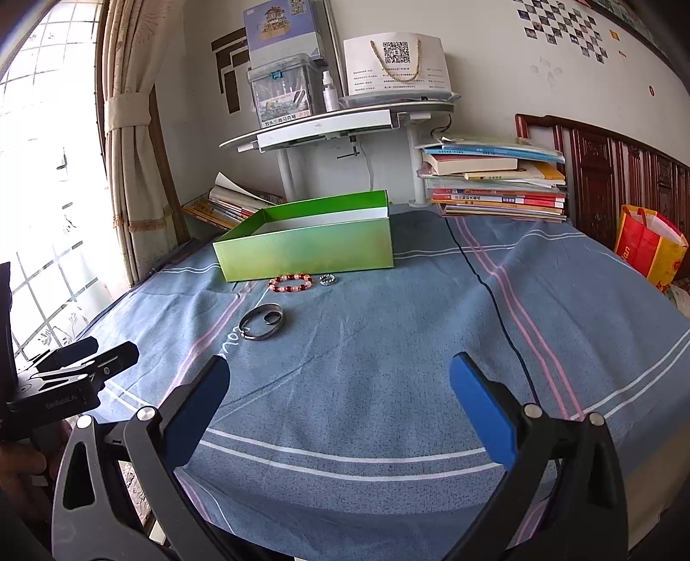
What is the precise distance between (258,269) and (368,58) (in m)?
0.521

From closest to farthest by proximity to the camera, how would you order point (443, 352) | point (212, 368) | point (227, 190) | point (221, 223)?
point (212, 368), point (443, 352), point (227, 190), point (221, 223)

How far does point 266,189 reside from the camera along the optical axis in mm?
760

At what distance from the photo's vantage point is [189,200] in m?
0.672

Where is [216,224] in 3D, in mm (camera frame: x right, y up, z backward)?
(-345, 157, -669)

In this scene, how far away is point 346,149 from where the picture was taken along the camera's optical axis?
0.669 meters

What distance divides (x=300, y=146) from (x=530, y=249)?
63.3cm

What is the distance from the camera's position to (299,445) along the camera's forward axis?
15.8 cm

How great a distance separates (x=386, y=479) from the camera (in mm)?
127

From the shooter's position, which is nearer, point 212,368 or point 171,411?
point 171,411

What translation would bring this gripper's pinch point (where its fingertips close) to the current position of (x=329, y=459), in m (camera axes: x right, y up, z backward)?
(-0.009, -0.081, -0.017)

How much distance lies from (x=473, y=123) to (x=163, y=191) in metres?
0.847

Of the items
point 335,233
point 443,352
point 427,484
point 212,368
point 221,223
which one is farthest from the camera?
point 221,223

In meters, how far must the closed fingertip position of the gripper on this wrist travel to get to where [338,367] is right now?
0.101

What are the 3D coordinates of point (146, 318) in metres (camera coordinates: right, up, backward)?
(-0.328, -0.064, -0.358)

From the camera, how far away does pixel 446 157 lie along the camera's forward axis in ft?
1.398

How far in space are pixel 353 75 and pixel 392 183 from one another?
32.1 cm

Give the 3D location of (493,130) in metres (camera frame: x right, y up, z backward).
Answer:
(0.425, 0.419, -0.562)

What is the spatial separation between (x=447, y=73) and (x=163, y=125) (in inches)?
29.79

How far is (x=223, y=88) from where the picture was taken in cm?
60.8

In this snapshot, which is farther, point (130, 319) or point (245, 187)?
point (245, 187)

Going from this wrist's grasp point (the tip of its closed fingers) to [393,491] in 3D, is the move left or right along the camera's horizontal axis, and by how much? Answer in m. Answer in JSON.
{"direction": "right", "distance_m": 0.030}

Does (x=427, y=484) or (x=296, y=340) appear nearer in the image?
(x=427, y=484)

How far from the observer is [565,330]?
0.622ft

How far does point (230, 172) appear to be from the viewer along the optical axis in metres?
0.745

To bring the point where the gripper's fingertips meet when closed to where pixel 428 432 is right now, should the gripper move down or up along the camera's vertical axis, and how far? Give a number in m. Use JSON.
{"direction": "down", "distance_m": 0.066}

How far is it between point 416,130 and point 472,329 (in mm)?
526
